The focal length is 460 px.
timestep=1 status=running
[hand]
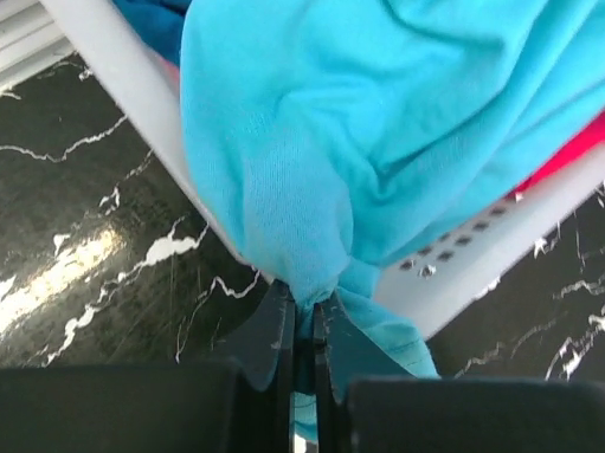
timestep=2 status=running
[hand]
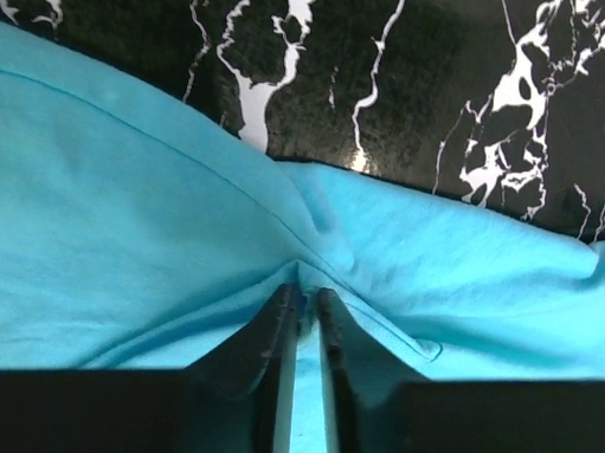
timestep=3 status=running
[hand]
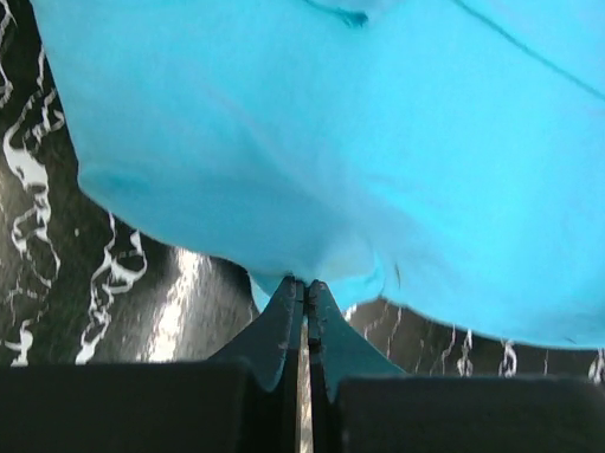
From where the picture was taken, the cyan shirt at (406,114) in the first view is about 157 mm away.
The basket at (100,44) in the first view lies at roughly 149 mm from the camera.
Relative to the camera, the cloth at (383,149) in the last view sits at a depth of 338 mm.
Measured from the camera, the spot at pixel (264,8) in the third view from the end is 140 mm away.
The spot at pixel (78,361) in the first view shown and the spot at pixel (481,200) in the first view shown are 206 mm apart.
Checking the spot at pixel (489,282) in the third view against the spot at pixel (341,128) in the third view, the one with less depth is the spot at pixel (341,128) in the third view.
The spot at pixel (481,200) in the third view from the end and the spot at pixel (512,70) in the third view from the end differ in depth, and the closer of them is the spot at pixel (512,70) in the third view from the end.
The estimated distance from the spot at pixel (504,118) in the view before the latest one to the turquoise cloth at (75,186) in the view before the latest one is 149 mm.
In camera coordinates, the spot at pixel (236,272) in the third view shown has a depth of 308 mm.
